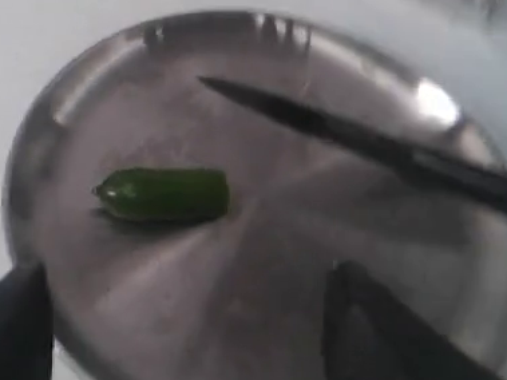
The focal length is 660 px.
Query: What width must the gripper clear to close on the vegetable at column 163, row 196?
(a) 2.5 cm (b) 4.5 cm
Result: (a)
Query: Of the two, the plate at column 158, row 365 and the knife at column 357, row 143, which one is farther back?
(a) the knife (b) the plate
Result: (a)
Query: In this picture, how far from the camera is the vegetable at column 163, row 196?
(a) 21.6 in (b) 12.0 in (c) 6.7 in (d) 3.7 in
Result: (b)
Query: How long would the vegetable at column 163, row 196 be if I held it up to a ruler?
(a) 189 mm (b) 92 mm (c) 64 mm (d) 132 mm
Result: (c)
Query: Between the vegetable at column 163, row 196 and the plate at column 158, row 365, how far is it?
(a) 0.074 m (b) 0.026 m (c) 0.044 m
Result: (a)
